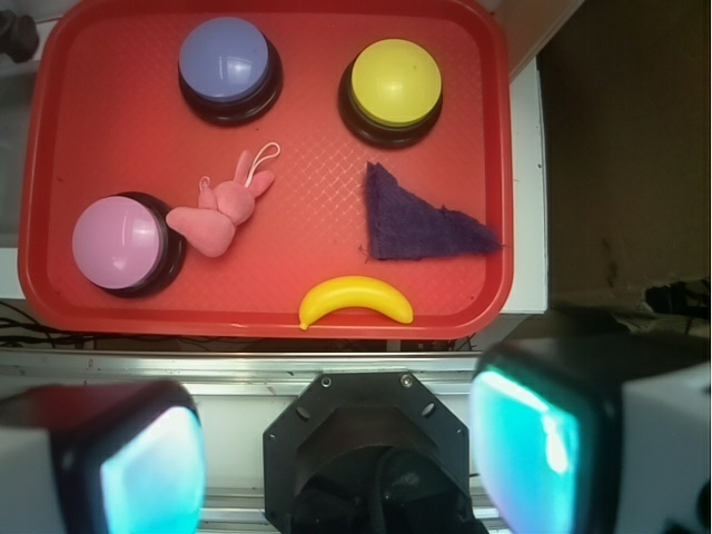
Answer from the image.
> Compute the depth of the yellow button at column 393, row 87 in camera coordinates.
11.2 inches.
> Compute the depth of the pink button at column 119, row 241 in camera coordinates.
10.6 inches.
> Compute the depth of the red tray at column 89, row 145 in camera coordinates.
11.9 inches.
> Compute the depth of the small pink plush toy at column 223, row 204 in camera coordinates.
11.0 inches.
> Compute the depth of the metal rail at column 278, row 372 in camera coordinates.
11.4 inches.
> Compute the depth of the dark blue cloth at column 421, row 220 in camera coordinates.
11.7 inches.
